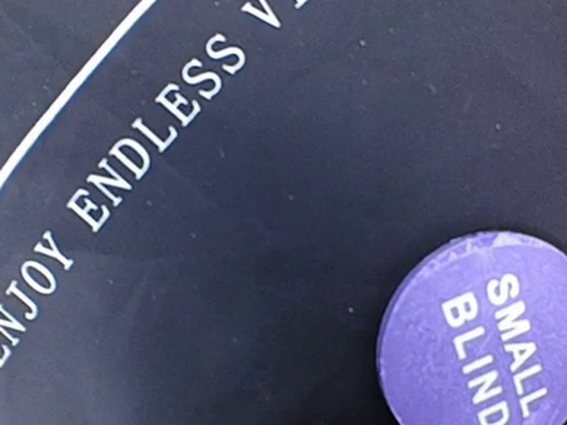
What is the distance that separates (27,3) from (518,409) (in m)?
0.12

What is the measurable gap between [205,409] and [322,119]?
2.21 inches

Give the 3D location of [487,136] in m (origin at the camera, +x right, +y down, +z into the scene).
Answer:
(0.038, -0.015, 0.087)

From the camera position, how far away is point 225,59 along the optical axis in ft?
0.27

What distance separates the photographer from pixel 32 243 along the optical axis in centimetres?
8.1

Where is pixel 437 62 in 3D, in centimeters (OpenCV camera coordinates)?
(2.8, -2.8, 8.5)

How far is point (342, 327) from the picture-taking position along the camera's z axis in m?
0.09

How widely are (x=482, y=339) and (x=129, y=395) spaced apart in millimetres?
66

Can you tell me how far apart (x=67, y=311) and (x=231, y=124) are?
0.04 metres

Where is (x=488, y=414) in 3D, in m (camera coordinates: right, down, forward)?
(0.039, 0.038, 0.084)

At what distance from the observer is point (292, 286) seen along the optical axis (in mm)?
86

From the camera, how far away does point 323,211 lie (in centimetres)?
8.6

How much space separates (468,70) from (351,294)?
47 mm

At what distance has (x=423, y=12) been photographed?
84 millimetres

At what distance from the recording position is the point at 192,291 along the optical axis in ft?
0.28

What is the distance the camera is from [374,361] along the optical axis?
3.47 inches

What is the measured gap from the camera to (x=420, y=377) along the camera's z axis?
0.276 feet
